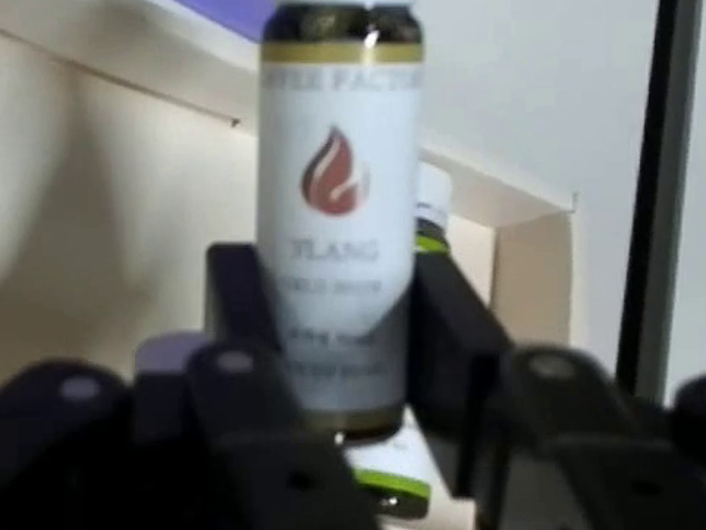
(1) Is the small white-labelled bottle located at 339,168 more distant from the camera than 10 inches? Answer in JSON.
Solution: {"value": false}
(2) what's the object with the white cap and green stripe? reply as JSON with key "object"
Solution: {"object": "bottle"}
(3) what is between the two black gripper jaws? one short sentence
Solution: A dark-topped can or bottle with a white label is between the jaws.
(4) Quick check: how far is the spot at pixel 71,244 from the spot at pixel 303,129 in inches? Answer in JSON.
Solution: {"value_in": 3.4}
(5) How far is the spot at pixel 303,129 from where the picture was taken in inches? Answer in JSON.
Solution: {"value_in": 6.0}
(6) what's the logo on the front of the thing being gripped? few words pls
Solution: a red flame or droplet shape
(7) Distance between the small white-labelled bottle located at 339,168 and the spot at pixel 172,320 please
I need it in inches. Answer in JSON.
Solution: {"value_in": 3.6}
